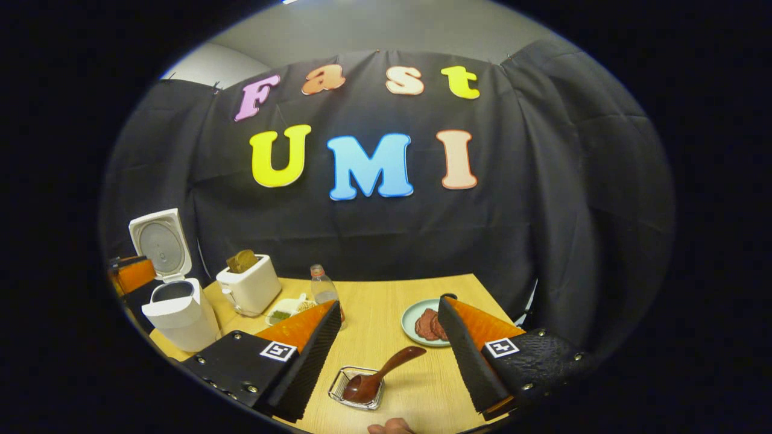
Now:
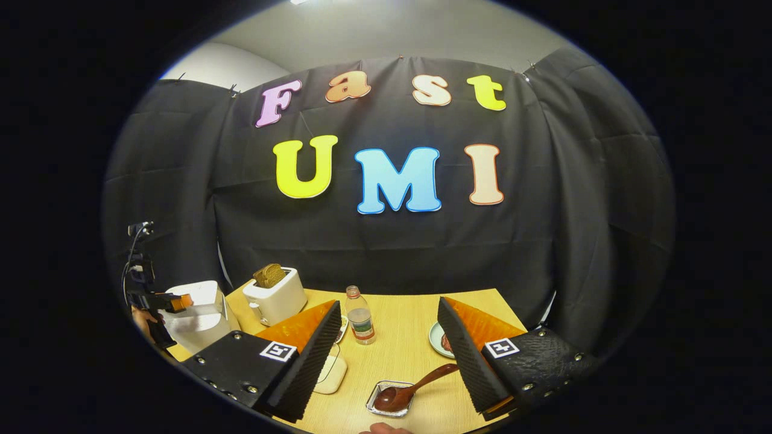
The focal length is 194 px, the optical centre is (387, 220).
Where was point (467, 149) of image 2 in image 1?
[439, 135]
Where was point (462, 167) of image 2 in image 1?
[434, 152]
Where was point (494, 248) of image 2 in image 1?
[469, 232]
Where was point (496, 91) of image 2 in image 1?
[470, 81]
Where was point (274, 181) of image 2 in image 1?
[249, 172]
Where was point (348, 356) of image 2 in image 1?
hidden
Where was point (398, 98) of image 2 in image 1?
[372, 89]
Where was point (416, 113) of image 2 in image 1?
[389, 102]
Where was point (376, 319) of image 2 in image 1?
[347, 305]
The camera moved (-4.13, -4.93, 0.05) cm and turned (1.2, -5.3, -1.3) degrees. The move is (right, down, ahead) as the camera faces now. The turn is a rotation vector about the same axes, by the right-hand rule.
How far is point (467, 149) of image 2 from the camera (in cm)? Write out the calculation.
Match in image 1: (439, 135)
Lens distortion: too large to triangulate
Estimated depth ≈ 70.6 cm
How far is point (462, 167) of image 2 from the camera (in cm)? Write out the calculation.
Match in image 1: (434, 152)
Lens distortion: too large to triangulate
Estimated depth ≈ 71.5 cm
